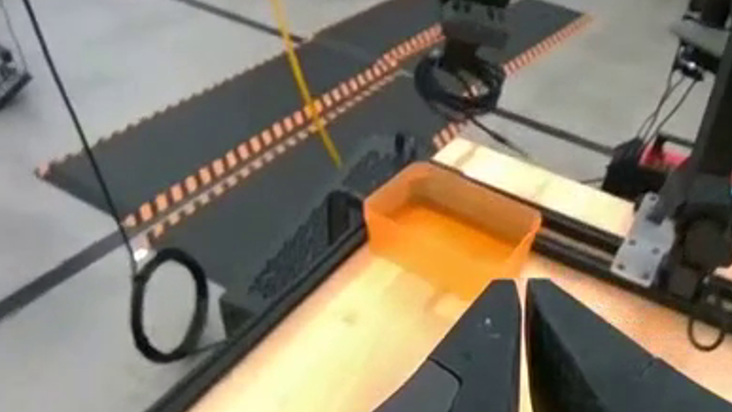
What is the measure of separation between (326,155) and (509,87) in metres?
1.043

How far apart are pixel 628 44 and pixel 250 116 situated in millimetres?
2182

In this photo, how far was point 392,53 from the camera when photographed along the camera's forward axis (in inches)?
121.56

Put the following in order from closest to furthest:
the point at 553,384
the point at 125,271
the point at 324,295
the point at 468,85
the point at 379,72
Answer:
the point at 553,384, the point at 468,85, the point at 324,295, the point at 125,271, the point at 379,72

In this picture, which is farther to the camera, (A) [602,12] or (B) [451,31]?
(A) [602,12]

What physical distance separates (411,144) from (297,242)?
0.393m

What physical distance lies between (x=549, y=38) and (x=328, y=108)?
57.86 inches

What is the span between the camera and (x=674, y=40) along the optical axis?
337.8cm

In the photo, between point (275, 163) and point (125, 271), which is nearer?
point (125, 271)

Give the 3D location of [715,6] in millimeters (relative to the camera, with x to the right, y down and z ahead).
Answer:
(622, -358, 1004)

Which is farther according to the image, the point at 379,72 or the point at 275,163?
the point at 379,72

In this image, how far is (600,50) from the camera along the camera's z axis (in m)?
3.249

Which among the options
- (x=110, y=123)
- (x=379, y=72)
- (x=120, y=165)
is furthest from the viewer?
(x=379, y=72)

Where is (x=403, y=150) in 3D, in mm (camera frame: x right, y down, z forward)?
(90, -127, 1408)

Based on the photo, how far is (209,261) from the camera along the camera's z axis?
1.912 metres

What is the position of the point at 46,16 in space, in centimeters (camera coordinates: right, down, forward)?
(-154.8, -93.5, 326.3)

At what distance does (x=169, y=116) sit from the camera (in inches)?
100.96

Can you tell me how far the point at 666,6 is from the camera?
3793 millimetres

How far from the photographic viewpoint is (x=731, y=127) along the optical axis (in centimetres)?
56.3

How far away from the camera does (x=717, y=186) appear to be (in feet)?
1.967

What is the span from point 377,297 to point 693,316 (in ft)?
1.204

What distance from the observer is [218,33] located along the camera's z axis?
3.186 m

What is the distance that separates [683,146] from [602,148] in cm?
78.0
